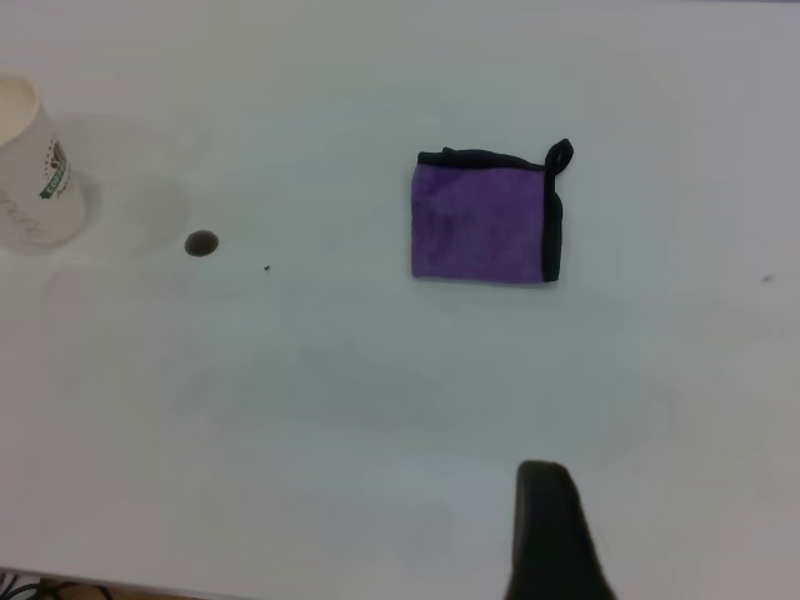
Operator: If the robot grabbed the rag when it meant to grab the stain, did it err to the left or right?
Robot: Right.
Operator: Suppose the rag gets packed so it sits right over the stain. In the photo, does the rag move right or left?
Robot: Left.
